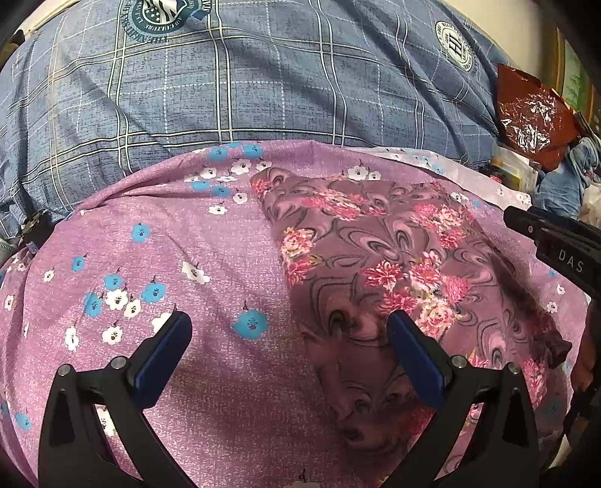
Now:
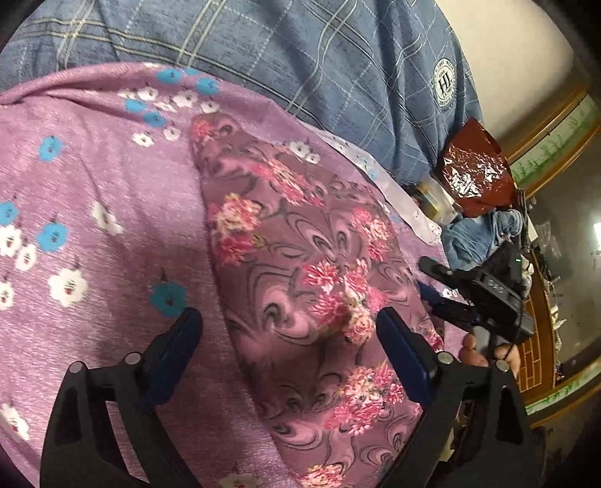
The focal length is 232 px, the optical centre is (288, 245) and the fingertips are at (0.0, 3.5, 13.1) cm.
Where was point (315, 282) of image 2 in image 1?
[375, 283]
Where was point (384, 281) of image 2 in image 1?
[462, 266]
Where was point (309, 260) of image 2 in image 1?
[367, 264]
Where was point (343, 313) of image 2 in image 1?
[412, 307]
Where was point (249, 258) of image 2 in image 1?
[310, 275]
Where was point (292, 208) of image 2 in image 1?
[345, 224]
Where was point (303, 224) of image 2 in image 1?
[356, 234]
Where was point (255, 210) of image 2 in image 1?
[308, 235]
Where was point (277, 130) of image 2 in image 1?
[331, 164]
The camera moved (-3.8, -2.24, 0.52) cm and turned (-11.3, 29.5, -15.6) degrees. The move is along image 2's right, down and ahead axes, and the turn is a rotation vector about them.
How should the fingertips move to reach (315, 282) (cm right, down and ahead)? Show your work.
Same point in image 1: (375, 283)
Lens distortion: small
Without the rotation = (375, 283) rotated by (11.3, -29.5, 15.6) degrees = (246, 240)
Disparity in x = 246 - 315 = -69 px
Pixels from centre = 246 - 288 = -42 px
Depth = (focal length × move right - pixels from centre × move ahead) / disparity = (232 × (-3.8) - (-42) × 0.52) / (-69) = (-881.6 - (-21.84)) / (-69) = -859.76 / (-69) = 12.5 cm
Right of the camera = (x - centre x) × depth / focal length = (315 - 288) × 12.5 / 232 = 1.5 cm
Down from the camera = (y - centre y) × depth / focal length = (282 - 245) × 12.5 / 232 = 2.0 cm
Offset = (right, down, depth) - fingertips = (1.5, 2.0, 12.5) - (0.0, 3.5, 13.1) = (1.5, -1.5, -0.6) cm
Between the fingers? maybe
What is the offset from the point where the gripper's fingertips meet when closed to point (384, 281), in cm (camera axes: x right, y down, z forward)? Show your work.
Same point in image 1: (462, 266)
Lens distortion: too large to triangulate
Depth by eye ≈ 17.6 cm
Right of the camera ≈ 7.8 cm
Down from the camera ≈ 2.9 cm
Offset = (right, down, depth) - fingertips = (7.8, 2.9, 17.6) - (0.0, 3.5, 13.1) = (7.8, -0.6, 4.5) cm
Between the fingers? no
